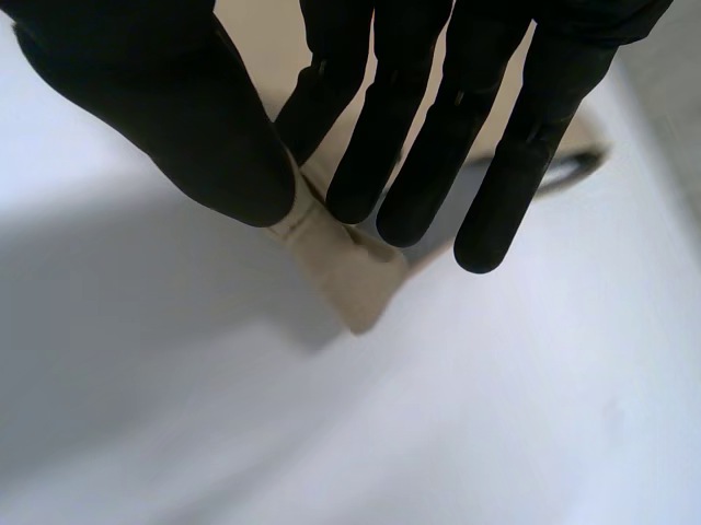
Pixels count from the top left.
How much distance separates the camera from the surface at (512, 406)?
About 24.9 cm.
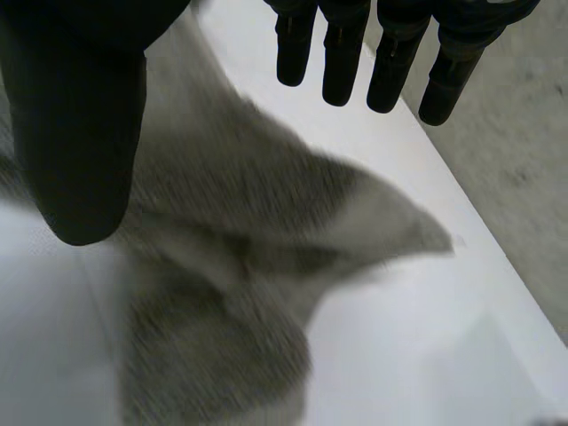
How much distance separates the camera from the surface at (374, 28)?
About 61.1 cm.
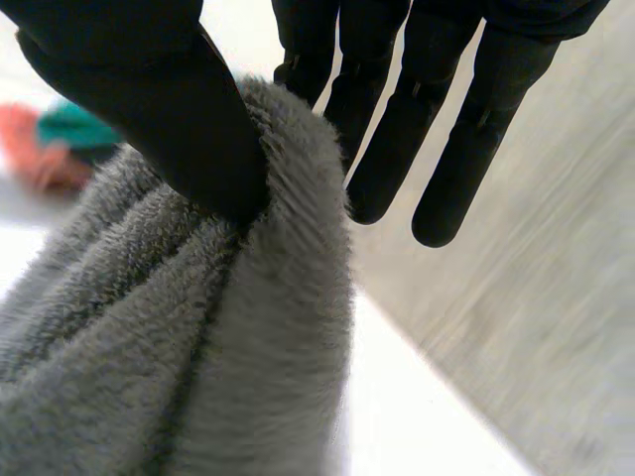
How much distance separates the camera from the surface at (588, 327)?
About 47.4 cm.
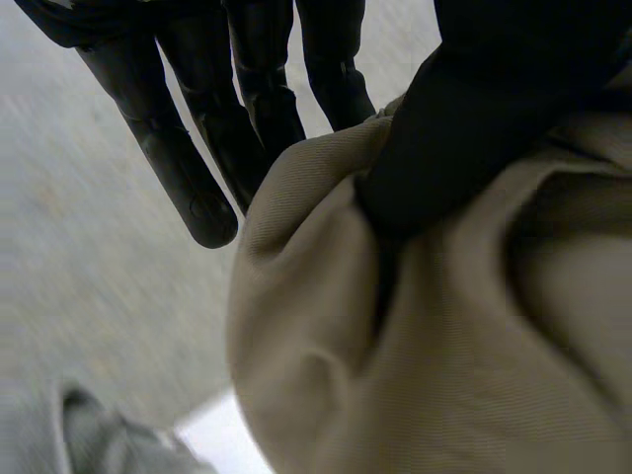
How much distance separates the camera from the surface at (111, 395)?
About 58.5 cm.
